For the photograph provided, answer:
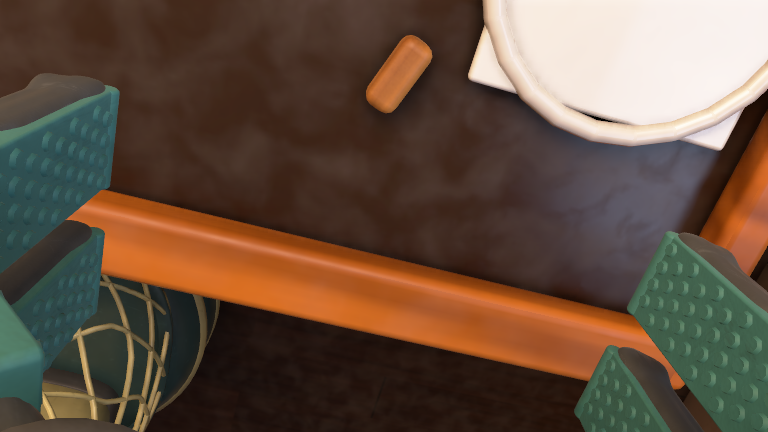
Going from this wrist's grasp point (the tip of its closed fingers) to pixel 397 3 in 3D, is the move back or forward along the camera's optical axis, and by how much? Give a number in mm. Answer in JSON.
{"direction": "forward", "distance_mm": 279}

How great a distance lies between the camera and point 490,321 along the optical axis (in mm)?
471

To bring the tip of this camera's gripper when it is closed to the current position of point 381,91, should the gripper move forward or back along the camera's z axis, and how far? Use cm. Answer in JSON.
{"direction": "forward", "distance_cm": 27.8}

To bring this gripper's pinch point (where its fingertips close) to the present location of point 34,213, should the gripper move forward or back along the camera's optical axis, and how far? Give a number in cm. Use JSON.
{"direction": "back", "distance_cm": 3.9}

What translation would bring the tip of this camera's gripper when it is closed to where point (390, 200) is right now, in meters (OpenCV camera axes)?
(0.007, -0.024, 0.337)

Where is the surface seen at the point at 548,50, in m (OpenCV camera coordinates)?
(0.112, -0.113, 0.409)

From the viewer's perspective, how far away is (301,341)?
140.4 cm

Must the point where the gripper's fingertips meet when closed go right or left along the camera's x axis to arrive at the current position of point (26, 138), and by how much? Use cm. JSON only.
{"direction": "left", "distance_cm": 4.8}

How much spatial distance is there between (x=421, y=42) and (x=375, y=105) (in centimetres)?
5.2

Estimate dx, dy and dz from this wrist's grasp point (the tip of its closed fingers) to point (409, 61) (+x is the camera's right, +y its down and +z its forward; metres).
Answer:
(0.019, -0.115, 0.271)

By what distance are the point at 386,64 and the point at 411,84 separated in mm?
22

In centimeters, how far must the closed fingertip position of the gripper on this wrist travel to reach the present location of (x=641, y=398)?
6.0

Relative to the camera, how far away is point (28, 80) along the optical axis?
42.2cm

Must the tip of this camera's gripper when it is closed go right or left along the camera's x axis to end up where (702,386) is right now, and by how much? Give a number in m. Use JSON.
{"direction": "right", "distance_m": 0.058}

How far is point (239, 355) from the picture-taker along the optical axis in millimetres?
1416

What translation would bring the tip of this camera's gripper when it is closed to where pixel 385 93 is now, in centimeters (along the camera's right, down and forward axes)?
(0.3, -9.5, 27.9)

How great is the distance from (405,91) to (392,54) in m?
0.026

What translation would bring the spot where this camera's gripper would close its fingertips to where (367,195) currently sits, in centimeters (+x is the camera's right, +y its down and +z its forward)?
(-1.1, -2.7, 33.5)

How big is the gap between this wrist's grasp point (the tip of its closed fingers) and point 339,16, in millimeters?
319

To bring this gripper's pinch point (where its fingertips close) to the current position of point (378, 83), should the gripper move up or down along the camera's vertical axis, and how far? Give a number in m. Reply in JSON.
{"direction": "up", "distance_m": 0.102}
